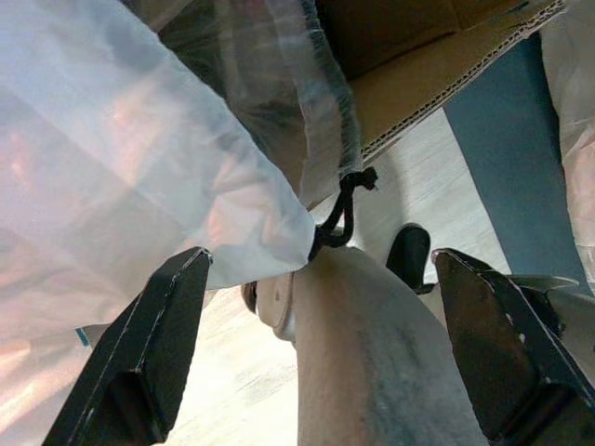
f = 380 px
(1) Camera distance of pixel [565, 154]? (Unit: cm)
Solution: roughly 54.1 centimetres
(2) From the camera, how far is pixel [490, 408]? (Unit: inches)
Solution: roughly 3.2 inches
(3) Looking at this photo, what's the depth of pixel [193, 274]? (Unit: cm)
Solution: roughly 9.6 centimetres
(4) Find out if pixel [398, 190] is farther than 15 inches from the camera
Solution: yes
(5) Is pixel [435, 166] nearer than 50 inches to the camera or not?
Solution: yes
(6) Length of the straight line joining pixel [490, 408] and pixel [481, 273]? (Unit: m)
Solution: roughly 0.029 metres
